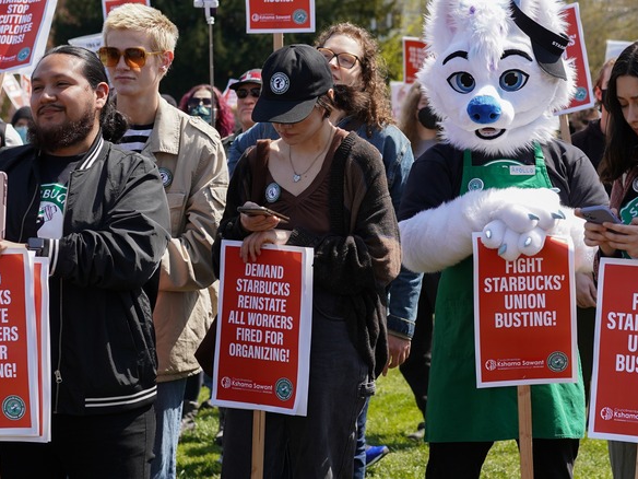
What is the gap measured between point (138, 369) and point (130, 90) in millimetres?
1380

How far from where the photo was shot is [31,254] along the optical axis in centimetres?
355

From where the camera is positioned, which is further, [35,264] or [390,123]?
[390,123]

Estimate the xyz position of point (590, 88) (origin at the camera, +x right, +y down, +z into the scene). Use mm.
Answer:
(1688, -941, 7005)

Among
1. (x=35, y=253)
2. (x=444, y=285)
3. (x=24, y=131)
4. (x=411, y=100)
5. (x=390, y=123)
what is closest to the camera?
(x=35, y=253)

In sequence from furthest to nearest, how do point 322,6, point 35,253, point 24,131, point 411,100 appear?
1. point 322,6
2. point 24,131
3. point 411,100
4. point 35,253

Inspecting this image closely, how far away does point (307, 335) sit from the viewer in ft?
12.6

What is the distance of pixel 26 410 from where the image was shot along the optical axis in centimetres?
357

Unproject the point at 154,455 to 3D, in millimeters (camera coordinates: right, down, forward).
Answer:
(-595, 782, 4130)

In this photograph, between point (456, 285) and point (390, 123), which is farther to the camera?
point (390, 123)

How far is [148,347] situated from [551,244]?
1436 millimetres

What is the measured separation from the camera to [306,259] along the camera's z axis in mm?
3814

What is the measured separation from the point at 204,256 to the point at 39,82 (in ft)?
3.09

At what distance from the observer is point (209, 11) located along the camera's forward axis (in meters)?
6.73

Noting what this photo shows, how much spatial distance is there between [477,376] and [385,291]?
0.45m

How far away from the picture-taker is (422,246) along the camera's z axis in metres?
4.09

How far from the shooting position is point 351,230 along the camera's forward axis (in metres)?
3.88

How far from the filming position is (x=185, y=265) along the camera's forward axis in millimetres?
4327

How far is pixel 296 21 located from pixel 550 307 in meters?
2.80

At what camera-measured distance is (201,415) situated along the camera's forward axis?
7858 millimetres

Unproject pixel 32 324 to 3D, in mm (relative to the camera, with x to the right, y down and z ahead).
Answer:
(-904, 267, 3609)

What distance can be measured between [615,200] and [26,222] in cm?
195

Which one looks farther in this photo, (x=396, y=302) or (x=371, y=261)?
(x=396, y=302)
